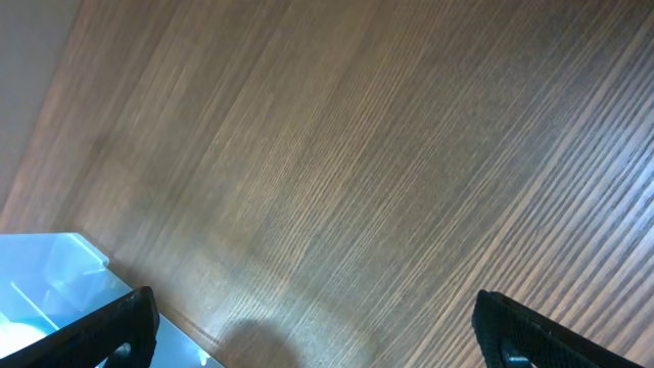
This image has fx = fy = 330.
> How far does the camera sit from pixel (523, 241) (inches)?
9.5 in.
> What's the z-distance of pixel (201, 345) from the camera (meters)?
0.329 m.
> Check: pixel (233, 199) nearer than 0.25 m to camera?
No.
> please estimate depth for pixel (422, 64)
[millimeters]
265 mm.
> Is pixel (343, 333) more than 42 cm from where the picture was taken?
No.
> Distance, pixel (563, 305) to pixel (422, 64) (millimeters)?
206 mm.
